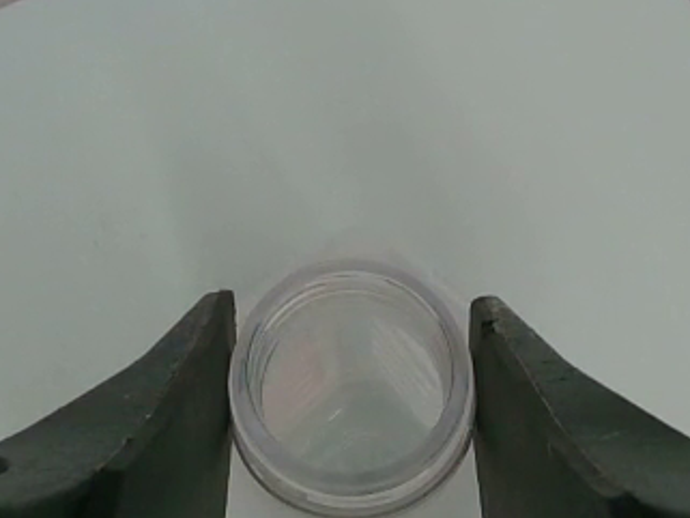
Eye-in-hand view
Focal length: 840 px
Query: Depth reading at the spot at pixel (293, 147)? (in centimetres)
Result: about 38.1 cm
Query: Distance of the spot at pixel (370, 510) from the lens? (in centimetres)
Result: about 13.9 cm
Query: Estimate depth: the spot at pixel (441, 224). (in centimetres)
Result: about 36.8 cm
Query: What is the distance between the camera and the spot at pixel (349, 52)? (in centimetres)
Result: about 39.6 cm
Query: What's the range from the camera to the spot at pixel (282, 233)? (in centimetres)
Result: about 36.9 cm
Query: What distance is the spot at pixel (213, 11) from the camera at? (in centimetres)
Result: about 40.5 cm
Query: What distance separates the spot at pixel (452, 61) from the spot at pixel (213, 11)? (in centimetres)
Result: about 11.8 cm
